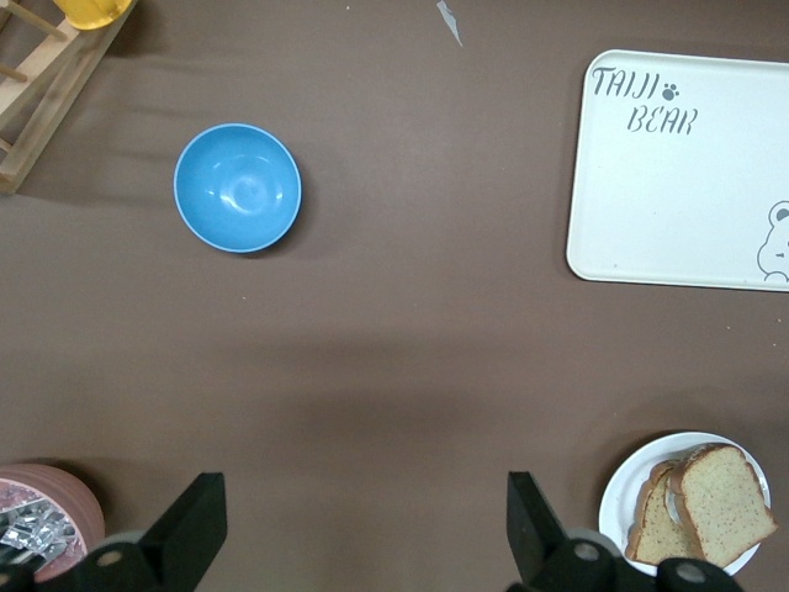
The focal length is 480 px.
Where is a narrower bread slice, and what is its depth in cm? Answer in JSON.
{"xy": [719, 498], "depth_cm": 57.6}
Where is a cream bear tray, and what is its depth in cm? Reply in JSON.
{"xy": [681, 190], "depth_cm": 57.3}
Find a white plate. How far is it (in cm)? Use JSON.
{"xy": [618, 508], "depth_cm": 61.8}
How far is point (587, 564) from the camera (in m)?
0.099
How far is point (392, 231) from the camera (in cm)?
57.0
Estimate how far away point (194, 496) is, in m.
0.131
